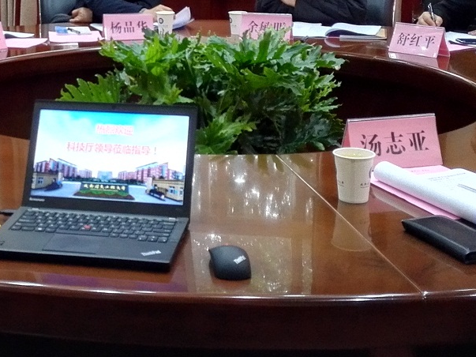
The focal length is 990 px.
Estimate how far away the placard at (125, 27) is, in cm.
407.6
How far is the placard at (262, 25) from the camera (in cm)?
404.4
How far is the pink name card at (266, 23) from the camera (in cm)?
404.4
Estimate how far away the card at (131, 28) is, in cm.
407.6
